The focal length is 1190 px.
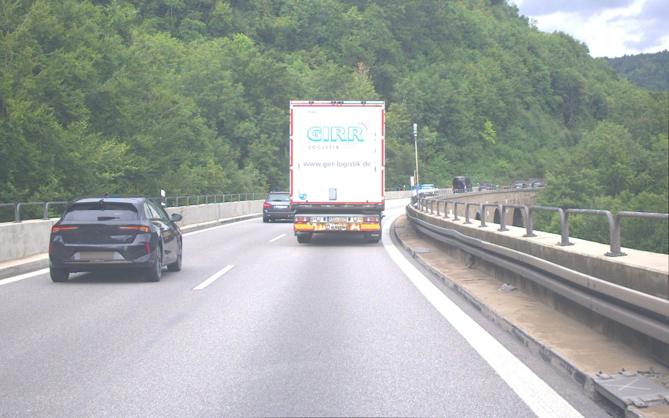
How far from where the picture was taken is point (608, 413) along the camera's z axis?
26.6ft

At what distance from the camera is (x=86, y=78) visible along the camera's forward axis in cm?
5218

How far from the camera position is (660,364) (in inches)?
360

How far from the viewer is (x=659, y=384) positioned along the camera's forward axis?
840cm

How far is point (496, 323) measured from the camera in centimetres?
1357

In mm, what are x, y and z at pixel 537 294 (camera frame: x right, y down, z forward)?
(2611, 1141, 15218)

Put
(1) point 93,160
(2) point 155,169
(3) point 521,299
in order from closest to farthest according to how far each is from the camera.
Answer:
(3) point 521,299 → (1) point 93,160 → (2) point 155,169

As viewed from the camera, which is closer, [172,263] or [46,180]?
[172,263]

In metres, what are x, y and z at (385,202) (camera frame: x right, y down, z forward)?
(1.41, -0.05, 31.28)

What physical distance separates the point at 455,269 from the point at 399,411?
41.6ft

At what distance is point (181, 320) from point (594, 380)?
20.4ft

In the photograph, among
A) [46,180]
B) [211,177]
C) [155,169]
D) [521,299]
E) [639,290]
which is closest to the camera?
[639,290]

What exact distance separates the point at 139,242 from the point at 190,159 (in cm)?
4833

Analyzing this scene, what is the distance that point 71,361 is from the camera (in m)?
10.4

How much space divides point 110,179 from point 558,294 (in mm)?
31536

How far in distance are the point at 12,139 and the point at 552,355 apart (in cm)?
3274

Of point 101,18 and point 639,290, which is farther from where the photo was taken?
point 101,18

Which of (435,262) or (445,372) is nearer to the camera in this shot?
(445,372)

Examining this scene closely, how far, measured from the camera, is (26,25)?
43907 mm

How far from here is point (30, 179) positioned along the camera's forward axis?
4399 cm

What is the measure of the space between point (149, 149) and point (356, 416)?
46.4 m

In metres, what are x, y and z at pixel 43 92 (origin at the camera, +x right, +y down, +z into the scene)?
(-10.83, -4.17, 44.71)

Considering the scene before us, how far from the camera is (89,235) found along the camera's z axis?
17991 mm
